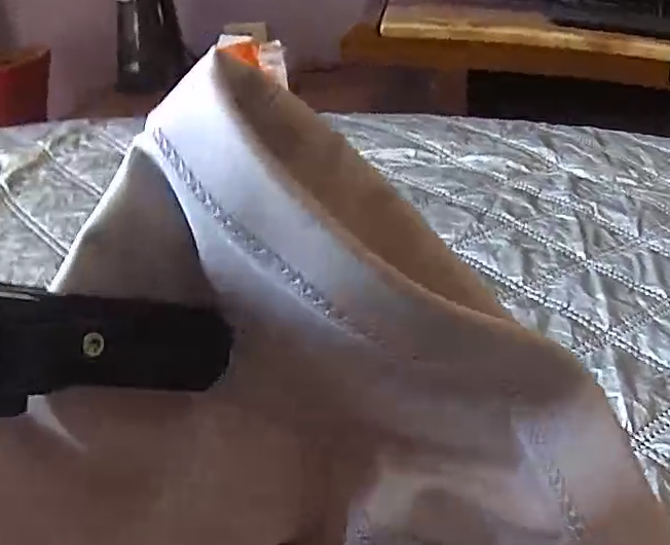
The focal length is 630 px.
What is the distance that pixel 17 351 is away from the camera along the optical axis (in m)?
0.12

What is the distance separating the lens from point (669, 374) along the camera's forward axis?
28.6 centimetres

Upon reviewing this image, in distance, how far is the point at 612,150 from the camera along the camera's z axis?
20.38 inches

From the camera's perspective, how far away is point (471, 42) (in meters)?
0.96

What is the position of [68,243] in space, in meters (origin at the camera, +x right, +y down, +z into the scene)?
(-0.149, -0.020, 0.405)

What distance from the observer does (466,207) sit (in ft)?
1.39

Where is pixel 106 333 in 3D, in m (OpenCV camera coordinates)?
(-0.043, 0.011, 0.135)

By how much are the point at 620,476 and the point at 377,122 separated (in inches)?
17.39

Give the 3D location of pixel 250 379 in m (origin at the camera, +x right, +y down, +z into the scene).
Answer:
(-0.018, 0.023, 0.160)

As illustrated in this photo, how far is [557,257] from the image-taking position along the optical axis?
0.37 meters

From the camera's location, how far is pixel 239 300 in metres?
0.15

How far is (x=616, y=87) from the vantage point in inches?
39.10

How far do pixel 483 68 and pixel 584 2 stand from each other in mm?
285

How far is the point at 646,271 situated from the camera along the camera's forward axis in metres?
0.36
